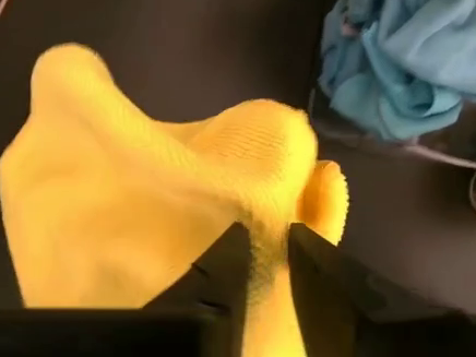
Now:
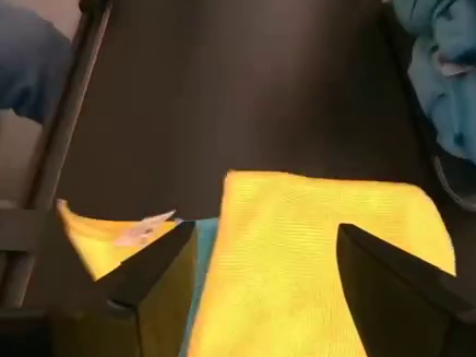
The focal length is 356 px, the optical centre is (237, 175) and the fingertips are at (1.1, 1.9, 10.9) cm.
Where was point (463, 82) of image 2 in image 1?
[350, 42]
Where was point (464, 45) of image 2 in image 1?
[360, 17]
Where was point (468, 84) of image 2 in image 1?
[351, 45]
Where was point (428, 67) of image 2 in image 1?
[337, 20]
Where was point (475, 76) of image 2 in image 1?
[356, 42]
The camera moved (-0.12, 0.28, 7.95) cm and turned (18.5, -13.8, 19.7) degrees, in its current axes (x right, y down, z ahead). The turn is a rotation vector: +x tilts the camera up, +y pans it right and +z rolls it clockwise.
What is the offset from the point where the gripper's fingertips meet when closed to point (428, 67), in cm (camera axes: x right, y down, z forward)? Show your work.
In image 1: (337, 20)
Lens distortion: small
Without the rotation = (337, 20) rotated by (-18.5, 13.8, -19.7) degrees = (381, 97)
Shift in x = 381 - 428 = -47 px
Pixels from centre = 381 - 237 = 144 px
Depth = (focal length * move right - pixels from centre * move ahead) / shift = (356 * (-0.12) - 144 * 7.95) / (-47) = (-42.72 - 1144.8) / (-47) = -1187.52 / (-47) = 25.3 cm
Right of the camera: about 13.8 cm
Down from the camera: about -7.8 cm
From the fingertips = (right, down, depth) - fingertips = (13.8, -7.8, 25.3) - (1.1, 1.9, 10.9) = (12.7, -9.7, 14.4) cm
Between the fingers? no
